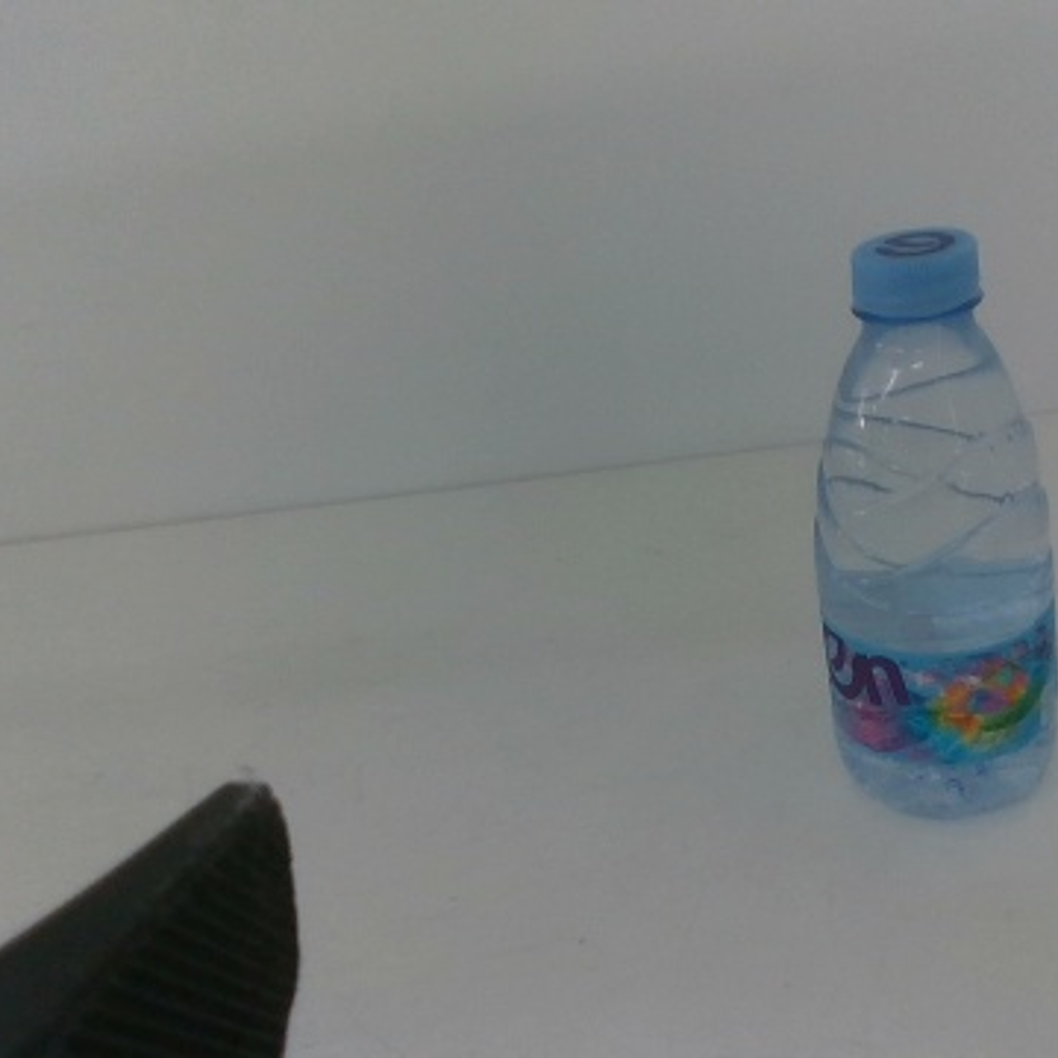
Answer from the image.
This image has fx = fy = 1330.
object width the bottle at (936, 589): 59 millimeters
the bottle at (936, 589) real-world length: 160 millimeters
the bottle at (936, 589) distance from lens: 338 millimeters
